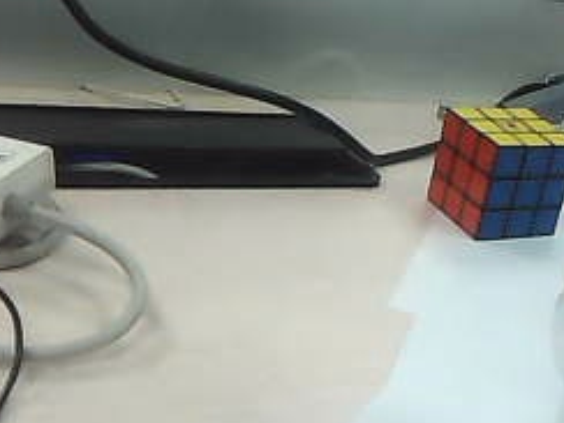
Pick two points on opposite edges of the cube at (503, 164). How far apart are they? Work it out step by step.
Real size ≈ 8.0 cm
Endpoints: (488, 239), (515, 110)
Size in the image = √((515 − 488)² + (239 − 110)²) = 132 px
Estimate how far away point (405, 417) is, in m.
0.43
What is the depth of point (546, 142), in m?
0.58
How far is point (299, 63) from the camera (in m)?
0.75
